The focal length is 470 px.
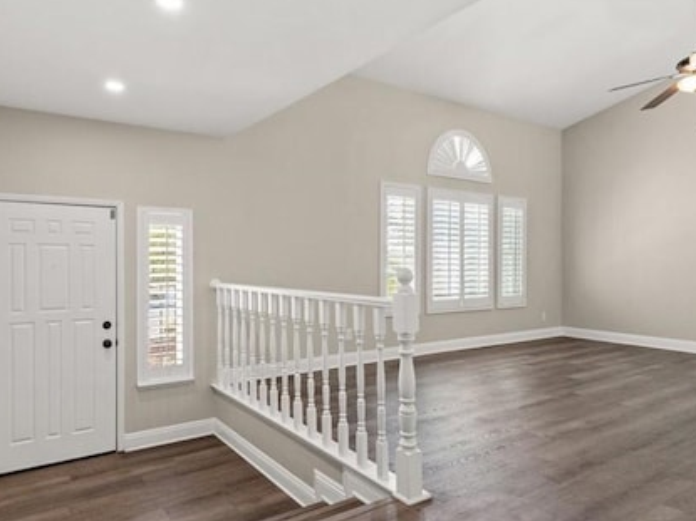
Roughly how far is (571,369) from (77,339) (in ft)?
16.5

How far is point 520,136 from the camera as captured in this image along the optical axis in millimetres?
7226

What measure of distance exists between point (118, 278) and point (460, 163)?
4.55 metres

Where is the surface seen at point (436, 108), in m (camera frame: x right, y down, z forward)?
(1.13, -1.98, 6.22)

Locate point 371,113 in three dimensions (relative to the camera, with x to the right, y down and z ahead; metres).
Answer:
(0.26, -1.73, 5.57)

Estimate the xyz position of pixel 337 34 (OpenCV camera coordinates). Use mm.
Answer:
(-64, -1233, 2574)

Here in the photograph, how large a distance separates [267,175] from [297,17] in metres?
2.44

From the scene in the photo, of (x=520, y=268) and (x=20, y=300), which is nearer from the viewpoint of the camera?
(x=20, y=300)

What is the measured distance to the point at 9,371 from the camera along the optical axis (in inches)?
135

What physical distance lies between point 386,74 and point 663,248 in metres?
4.49

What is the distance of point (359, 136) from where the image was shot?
5.45 meters

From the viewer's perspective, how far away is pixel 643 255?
22.6ft

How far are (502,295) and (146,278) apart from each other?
194 inches

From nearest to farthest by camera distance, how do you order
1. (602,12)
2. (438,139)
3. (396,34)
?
(396,34) → (602,12) → (438,139)

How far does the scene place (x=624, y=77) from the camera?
647 centimetres

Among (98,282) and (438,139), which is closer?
(98,282)

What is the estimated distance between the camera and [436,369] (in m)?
5.35

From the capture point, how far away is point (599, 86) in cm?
658

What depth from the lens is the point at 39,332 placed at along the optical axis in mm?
3544

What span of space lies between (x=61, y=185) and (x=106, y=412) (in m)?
1.92

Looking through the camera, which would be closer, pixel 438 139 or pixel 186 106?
pixel 186 106

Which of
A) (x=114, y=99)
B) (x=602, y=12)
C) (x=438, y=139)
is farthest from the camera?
(x=438, y=139)

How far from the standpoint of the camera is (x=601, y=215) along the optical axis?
288 inches
